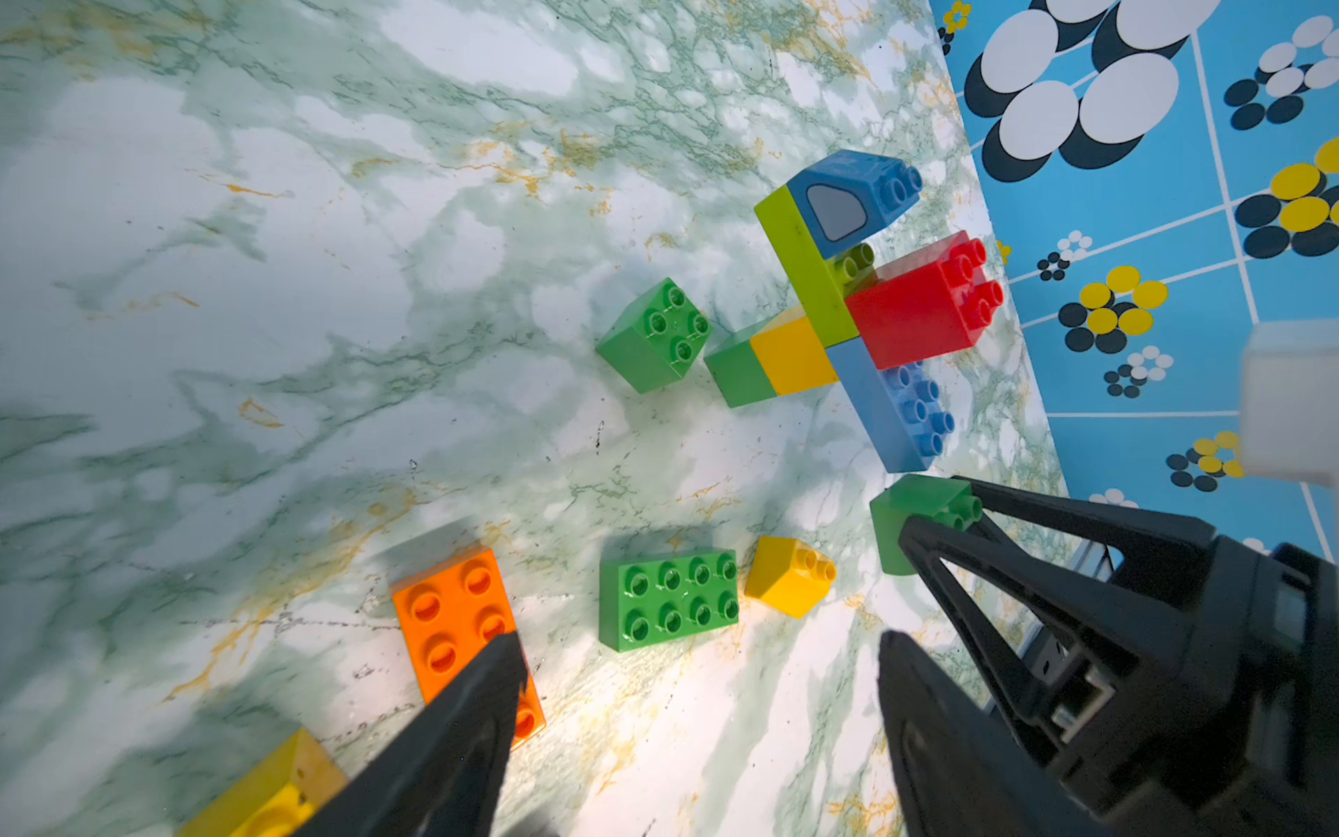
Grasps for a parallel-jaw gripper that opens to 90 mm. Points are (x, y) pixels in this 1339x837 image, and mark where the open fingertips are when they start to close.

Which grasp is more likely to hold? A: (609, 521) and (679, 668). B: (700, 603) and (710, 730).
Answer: A

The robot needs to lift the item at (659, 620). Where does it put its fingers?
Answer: [[663, 529], [667, 656]]

